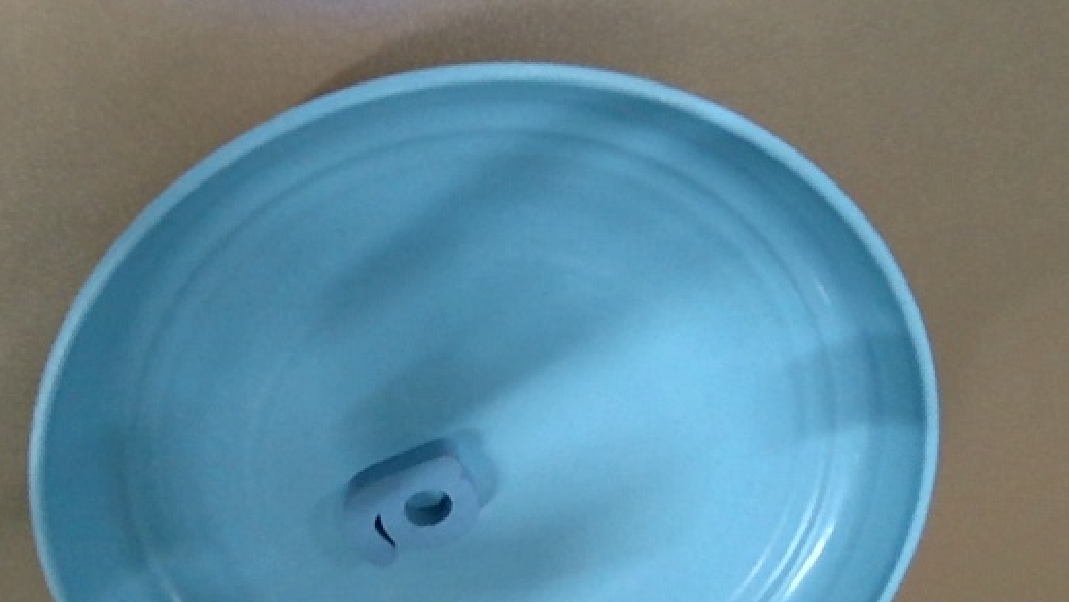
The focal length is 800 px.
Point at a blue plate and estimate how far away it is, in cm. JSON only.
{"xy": [573, 275], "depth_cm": 17.5}
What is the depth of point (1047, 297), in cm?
19.1
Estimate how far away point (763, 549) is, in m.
0.204
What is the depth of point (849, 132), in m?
0.172
